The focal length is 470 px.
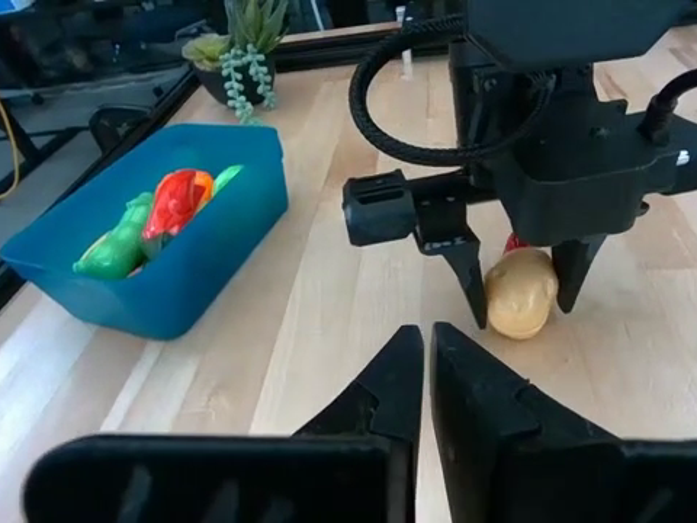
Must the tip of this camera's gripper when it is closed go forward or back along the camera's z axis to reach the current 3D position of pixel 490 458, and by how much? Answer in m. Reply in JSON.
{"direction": "back", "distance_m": 0.047}

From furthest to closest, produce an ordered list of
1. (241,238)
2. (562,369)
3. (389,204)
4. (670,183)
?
(241,238) → (562,369) → (389,204) → (670,183)

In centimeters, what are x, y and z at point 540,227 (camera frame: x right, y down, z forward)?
(7.5, -1.3, 17.8)

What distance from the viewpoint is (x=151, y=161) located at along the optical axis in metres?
0.426

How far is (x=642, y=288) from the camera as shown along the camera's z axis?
0.922 ft

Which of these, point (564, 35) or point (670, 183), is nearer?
point (564, 35)

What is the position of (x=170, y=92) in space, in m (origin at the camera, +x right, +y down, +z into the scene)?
(-0.241, -0.231, 0.661)

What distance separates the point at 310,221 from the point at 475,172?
204mm

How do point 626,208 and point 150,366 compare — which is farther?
point 150,366

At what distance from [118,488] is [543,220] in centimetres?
17.0

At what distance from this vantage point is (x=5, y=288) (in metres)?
0.399

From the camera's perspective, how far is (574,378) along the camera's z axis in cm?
24.6

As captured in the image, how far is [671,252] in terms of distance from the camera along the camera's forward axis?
0.299 m

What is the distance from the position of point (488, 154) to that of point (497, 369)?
13.4 centimetres

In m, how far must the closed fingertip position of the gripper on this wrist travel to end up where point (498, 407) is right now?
0.043

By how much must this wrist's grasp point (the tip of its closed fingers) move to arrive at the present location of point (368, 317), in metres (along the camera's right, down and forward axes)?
(-0.005, 0.016, 0.200)

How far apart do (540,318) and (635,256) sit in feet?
0.322

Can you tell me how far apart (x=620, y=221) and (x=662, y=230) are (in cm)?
18.1

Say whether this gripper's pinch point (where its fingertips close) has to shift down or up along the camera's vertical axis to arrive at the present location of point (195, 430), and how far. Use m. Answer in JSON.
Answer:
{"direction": "down", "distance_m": 0.075}

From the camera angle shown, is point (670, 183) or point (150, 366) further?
point (150, 366)

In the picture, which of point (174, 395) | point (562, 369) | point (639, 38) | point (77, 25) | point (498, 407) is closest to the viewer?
point (498, 407)

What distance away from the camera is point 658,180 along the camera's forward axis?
166 mm

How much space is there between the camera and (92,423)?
0.288m

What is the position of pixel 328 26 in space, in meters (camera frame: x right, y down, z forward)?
(-0.038, -0.475, 0.958)

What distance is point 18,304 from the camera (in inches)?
15.35

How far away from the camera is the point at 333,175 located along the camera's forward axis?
45.2cm

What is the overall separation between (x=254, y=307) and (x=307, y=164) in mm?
192
